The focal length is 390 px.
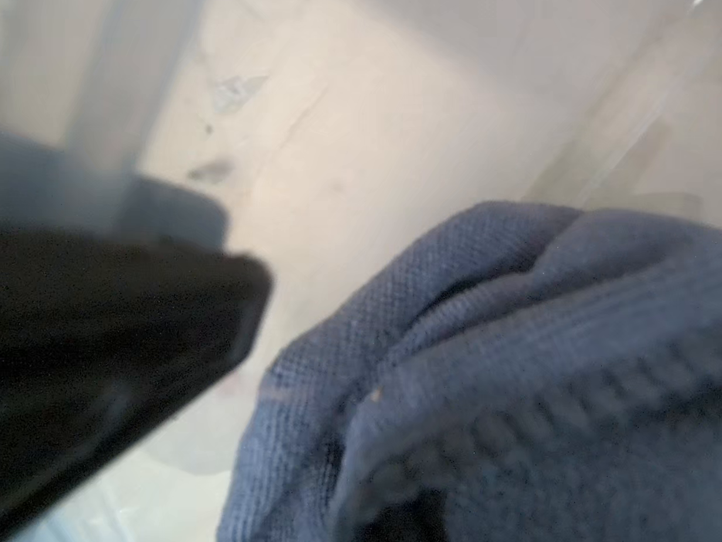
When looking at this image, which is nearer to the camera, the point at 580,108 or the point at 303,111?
the point at 580,108

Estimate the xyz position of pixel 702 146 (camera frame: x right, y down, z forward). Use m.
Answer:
(0.084, -0.028, 0.081)

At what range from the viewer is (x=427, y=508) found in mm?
76

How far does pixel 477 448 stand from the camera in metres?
0.07

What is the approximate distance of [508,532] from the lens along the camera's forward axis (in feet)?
0.24

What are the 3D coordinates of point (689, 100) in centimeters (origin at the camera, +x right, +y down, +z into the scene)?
(8.1, -3.9, 8.2)

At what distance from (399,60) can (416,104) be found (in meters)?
0.01

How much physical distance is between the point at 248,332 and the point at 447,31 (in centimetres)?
9.6

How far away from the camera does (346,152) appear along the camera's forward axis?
0.441 feet

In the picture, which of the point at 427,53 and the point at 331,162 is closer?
the point at 427,53

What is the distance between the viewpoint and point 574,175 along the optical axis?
0.10 metres

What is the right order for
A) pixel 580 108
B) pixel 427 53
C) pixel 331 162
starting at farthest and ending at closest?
pixel 331 162, pixel 427 53, pixel 580 108

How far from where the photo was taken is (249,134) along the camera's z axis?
0.16m

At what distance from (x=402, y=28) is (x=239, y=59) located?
0.07 m

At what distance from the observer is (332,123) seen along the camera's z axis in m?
0.14

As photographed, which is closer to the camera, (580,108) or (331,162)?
(580,108)

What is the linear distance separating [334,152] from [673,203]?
4.06 inches

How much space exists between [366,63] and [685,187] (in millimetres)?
100

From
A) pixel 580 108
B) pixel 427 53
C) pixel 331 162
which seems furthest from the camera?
pixel 331 162

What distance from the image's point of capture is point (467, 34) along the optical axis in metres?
0.11

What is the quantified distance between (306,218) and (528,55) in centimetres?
8.8

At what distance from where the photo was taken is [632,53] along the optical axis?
0.09 meters

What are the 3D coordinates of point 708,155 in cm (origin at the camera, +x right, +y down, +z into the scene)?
(8.5, -2.6, 8.1)
